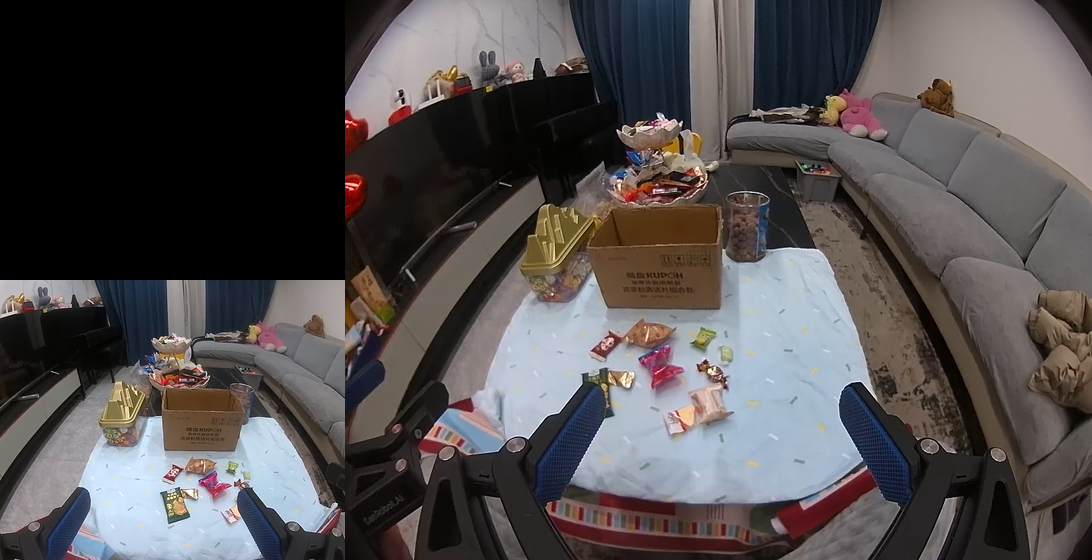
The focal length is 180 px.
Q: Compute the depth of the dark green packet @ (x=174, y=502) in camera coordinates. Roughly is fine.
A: around 39 cm
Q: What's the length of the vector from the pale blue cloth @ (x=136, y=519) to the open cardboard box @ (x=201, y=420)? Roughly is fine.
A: around 31 cm
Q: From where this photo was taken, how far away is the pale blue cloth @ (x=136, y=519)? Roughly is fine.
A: around 37 cm
